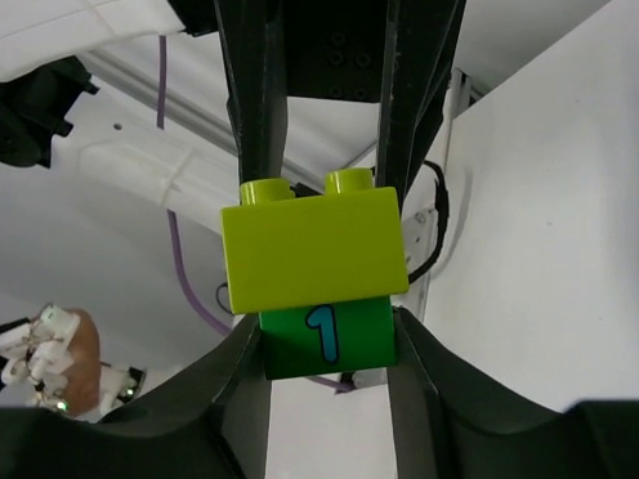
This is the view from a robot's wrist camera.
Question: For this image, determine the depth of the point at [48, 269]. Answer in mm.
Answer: 1583

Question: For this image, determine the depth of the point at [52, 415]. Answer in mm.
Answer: 39

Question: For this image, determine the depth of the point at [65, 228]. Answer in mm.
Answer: 1396

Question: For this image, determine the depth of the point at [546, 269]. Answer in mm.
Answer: 382

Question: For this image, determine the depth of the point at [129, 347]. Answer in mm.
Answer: 1901

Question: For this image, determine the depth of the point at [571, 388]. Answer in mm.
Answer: 317

